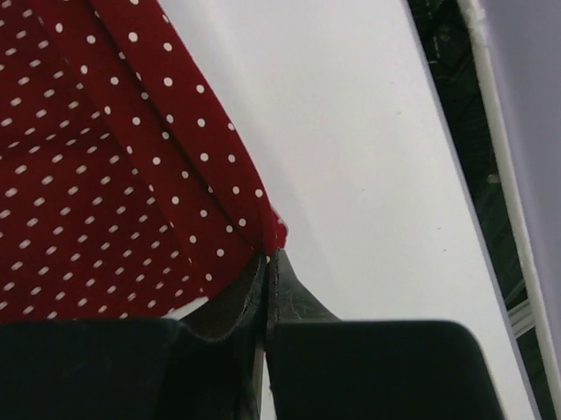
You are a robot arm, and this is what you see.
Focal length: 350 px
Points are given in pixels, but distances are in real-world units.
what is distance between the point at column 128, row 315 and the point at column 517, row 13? About 0.356 metres
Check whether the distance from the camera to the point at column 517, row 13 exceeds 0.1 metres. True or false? True
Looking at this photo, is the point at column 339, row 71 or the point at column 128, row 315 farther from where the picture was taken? The point at column 339, row 71
